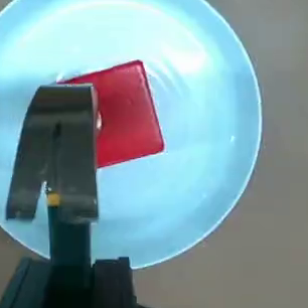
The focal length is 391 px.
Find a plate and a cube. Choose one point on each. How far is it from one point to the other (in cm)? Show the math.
Plate: at (208, 170), depth ≈ 25.5 cm
Cube: at (120, 115), depth ≈ 20.3 cm
Difference in the image plane ≈ 6.8 cm
Depth difference = 25.5 − 20.3 = 5.2 cm
Straight-line distance = √(difference in the image plane² + depth difference²) = √(6.8² + 5.2²) = 8.6 cm
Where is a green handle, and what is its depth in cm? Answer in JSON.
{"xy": [71, 242], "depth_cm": 12.4}
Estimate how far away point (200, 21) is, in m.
0.235
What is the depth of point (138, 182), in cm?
26.0
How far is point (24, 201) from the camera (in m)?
0.106
